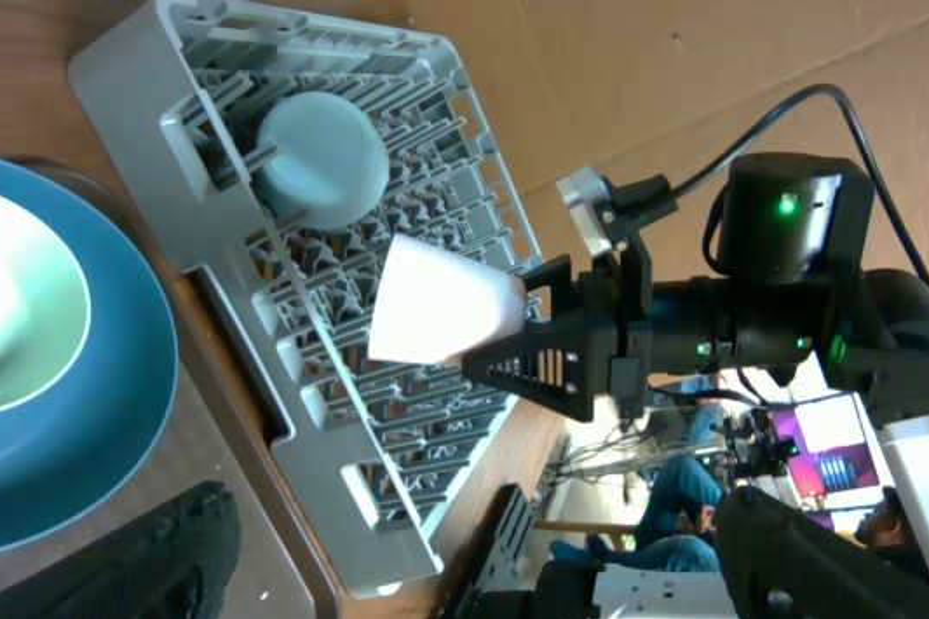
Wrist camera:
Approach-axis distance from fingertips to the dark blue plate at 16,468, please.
16.7 cm.
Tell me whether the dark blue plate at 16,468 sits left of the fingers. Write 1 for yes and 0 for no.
1
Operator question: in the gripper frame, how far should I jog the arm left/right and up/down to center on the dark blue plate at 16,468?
25.1 cm to the left, 13.8 cm down.
